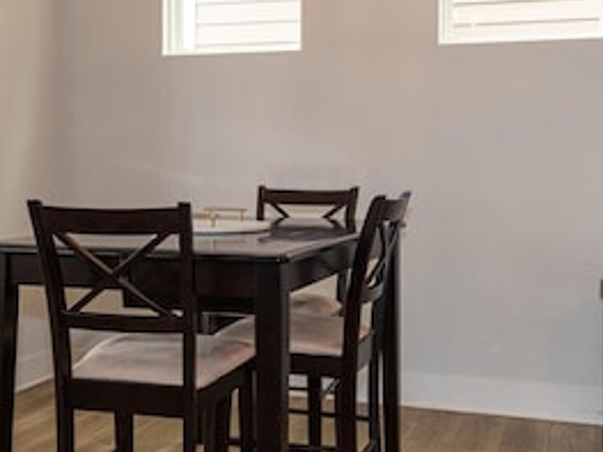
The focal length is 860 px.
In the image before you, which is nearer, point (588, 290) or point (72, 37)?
point (588, 290)

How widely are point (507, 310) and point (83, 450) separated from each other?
6.41 ft

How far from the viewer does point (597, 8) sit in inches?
153

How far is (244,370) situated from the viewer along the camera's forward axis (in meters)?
2.38

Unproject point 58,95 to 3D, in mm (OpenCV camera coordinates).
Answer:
(-1322, -711, 4622)

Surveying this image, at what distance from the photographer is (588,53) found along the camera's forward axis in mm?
3824

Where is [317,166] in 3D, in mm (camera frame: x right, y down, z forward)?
(76, -293, 4206)

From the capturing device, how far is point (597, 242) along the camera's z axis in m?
3.87

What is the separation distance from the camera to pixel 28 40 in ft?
14.4

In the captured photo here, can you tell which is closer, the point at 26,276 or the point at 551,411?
the point at 26,276

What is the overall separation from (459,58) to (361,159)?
656 mm

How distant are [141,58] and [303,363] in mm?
2404

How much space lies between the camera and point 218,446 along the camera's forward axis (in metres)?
2.67

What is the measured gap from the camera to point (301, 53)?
4.21m

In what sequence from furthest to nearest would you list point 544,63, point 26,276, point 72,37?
point 72,37, point 544,63, point 26,276

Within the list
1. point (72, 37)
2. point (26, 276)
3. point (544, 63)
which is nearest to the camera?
point (26, 276)

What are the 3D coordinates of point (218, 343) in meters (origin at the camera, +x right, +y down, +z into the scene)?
(-0.23, 0.32, 2.43)

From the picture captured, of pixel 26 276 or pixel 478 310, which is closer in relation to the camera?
pixel 26 276

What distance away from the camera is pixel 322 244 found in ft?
7.85

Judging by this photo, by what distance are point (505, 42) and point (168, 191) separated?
6.00 ft

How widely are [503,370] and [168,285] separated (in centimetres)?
227

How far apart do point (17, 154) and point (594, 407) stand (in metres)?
3.00

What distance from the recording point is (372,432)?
9.26 feet
